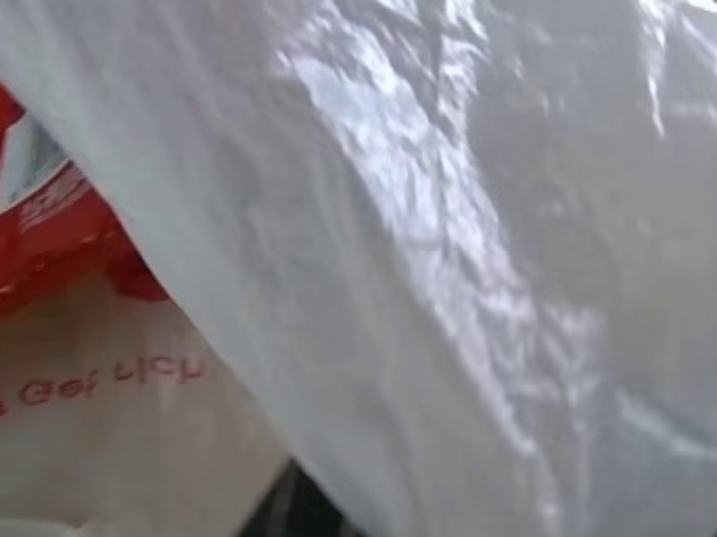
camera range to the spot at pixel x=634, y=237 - 0.07 metres.
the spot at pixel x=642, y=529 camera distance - 0.06 metres.
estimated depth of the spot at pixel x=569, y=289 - 0.06 metres.
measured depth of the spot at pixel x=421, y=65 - 0.08 metres.
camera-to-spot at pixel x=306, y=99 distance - 0.07 metres.
